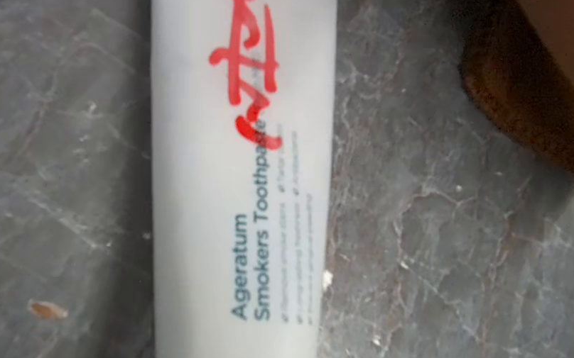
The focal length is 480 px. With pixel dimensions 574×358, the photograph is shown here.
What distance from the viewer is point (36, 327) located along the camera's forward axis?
86 millimetres

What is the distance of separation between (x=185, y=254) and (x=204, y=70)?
0.04 meters

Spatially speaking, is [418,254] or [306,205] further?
[418,254]

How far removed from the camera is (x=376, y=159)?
13.6 cm

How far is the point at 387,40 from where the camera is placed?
0.15 metres

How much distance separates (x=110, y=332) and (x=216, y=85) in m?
0.05

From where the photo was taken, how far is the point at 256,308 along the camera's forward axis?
0.09m

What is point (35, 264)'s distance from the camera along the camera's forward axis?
0.09 m

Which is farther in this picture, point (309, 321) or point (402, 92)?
point (402, 92)

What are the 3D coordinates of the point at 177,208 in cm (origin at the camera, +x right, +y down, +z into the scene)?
(-2.2, 0.5, 9.1)

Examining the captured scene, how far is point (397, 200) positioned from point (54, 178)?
0.09 meters

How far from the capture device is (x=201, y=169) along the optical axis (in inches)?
3.65

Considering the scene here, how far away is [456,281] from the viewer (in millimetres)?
143

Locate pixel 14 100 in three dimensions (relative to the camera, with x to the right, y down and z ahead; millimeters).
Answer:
(-56, -15, 92)

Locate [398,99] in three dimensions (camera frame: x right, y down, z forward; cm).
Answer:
(3.1, -2.1, 14.4)

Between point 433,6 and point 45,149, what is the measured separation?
12.2 cm

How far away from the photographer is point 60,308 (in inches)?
3.49

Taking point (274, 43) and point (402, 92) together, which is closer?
point (274, 43)

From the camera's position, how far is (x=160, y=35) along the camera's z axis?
0.330 ft

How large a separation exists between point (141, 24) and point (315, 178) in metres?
0.05
